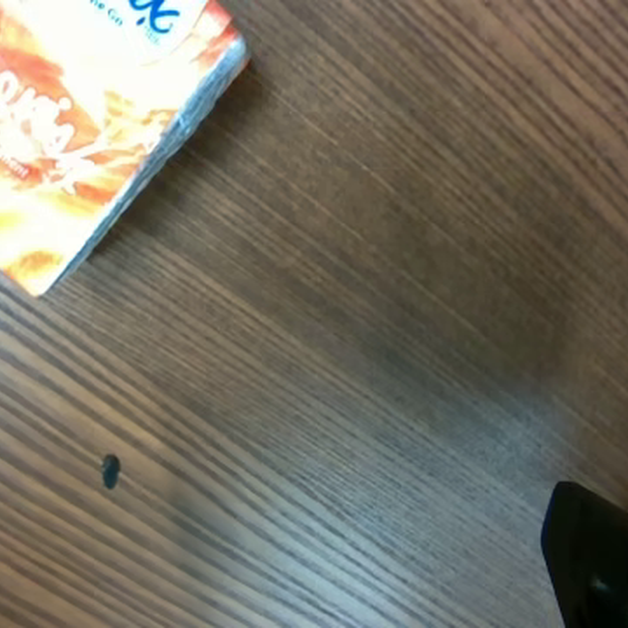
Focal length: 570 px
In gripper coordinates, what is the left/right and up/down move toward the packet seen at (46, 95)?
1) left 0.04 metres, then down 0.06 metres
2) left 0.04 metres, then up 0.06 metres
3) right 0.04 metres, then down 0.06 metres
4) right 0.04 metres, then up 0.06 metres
2
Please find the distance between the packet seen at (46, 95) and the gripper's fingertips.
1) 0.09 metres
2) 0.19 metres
1
